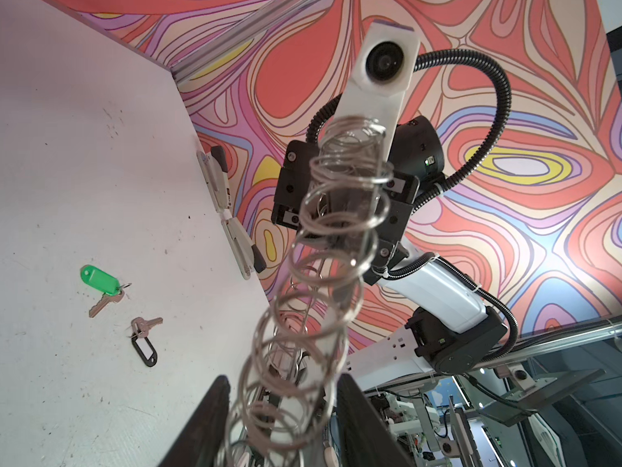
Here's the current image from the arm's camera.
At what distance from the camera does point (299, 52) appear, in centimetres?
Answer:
73 centimetres
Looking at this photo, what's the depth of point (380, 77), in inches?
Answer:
7 inches
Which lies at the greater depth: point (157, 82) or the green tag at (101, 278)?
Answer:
point (157, 82)
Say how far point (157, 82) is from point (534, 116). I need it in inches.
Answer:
35 inches
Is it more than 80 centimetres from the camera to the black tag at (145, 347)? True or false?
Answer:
false
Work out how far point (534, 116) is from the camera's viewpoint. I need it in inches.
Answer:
28 inches
